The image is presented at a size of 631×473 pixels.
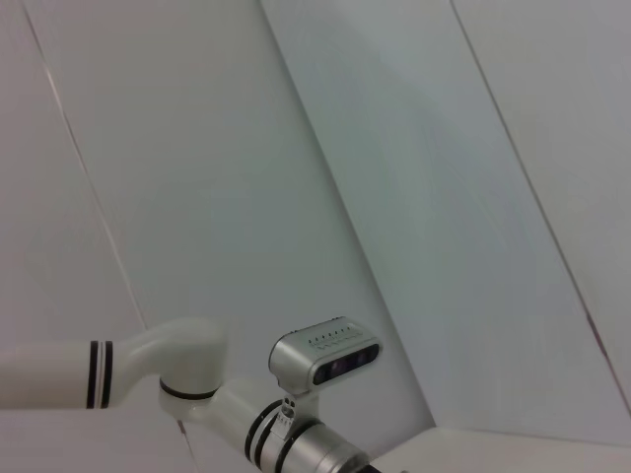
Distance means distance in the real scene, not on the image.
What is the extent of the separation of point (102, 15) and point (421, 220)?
0.639 meters

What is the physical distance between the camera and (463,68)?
0.728 meters

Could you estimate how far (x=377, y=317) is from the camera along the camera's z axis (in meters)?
1.087

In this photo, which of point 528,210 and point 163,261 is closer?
point 528,210

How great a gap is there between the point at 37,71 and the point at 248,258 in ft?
1.476

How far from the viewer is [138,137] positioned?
100.2 cm

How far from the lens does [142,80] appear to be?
1022 mm

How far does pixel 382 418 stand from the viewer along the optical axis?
3.453 feet

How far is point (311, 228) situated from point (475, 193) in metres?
0.389

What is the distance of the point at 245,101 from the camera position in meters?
1.083

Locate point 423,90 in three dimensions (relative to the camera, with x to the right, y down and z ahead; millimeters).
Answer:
(135, -198, 800)

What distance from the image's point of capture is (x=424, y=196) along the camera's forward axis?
2.804ft

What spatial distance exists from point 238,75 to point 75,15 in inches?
11.06

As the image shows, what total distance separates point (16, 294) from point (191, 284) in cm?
25.5

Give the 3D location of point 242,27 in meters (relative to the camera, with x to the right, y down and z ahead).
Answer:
(-0.147, -0.387, 1.102)

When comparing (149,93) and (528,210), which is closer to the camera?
(528,210)

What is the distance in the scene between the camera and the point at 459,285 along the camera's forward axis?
2.743 feet

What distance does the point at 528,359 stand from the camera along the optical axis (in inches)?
29.80

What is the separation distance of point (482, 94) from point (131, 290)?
23.66 inches

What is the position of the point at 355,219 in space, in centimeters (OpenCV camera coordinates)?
(5.9, -3.3, 105.9)
